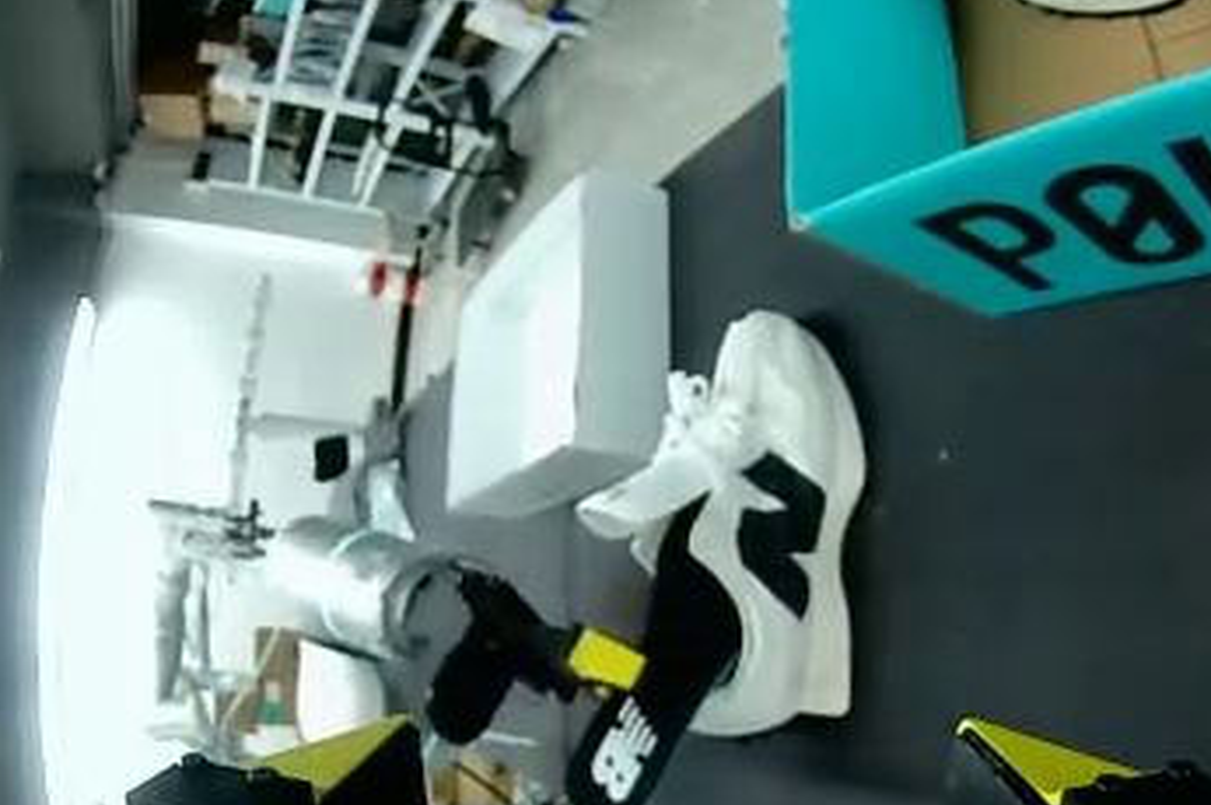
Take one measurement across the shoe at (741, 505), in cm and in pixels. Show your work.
True size ≈ 25.1 cm
Edge pixels: (674, 376), (846, 705)
Size in the image = √((846 − 674)² + (705 − 376)²) = 371 px
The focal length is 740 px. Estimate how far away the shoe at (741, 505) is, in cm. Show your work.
Distance from the camera = focal length × true size / size in the image = 740 × 25.1 / 371 = 50.1 cm
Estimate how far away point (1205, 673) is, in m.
0.279
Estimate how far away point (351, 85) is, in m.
3.589
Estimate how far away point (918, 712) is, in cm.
42.0
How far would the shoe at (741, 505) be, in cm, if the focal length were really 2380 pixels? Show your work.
Distance from the camera = focal length × true size / size in the image = 2380 × 25.1 / 371 = 161.0 cm
